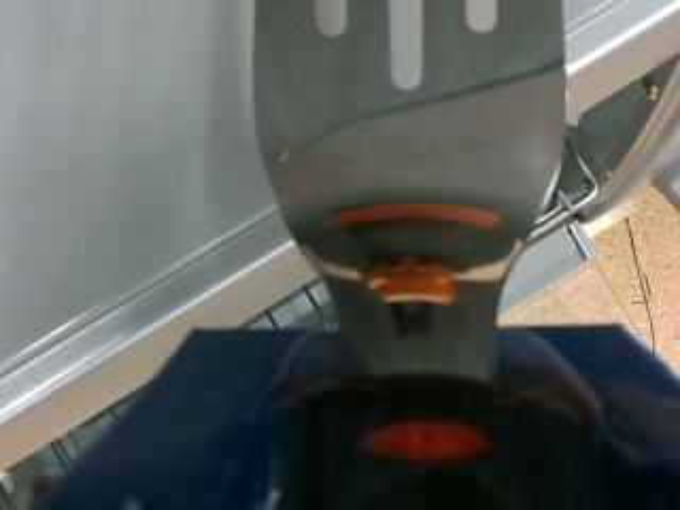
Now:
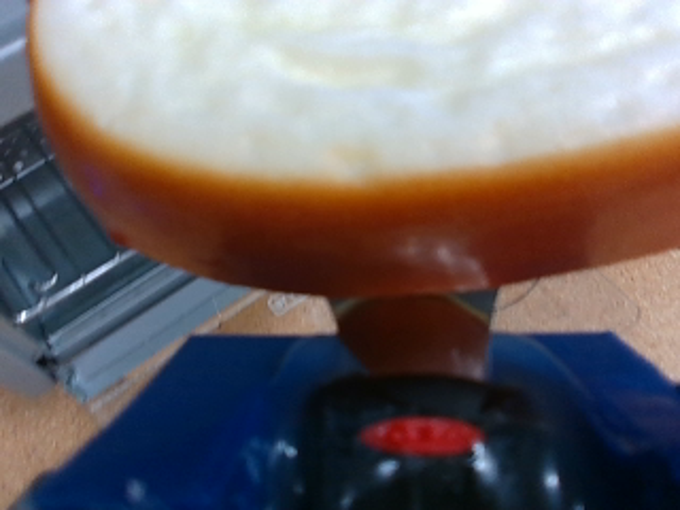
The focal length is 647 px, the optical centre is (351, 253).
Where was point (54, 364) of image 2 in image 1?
out of view
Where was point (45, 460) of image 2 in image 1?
out of view
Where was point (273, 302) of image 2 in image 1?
hidden
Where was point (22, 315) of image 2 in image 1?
out of view
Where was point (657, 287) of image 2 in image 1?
out of view
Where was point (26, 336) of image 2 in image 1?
out of view
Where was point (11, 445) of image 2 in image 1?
out of view
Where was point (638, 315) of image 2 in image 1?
out of view
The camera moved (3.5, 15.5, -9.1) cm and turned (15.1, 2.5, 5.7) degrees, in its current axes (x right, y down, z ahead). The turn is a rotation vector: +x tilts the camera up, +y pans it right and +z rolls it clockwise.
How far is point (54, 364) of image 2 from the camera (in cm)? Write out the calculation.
Same point in image 1: out of view, so can't triangulate
Estimated depth ~ 34.1 cm
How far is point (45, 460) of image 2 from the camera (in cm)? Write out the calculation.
Same point in image 1: out of view, so can't triangulate
Estimated depth ~ 39.9 cm
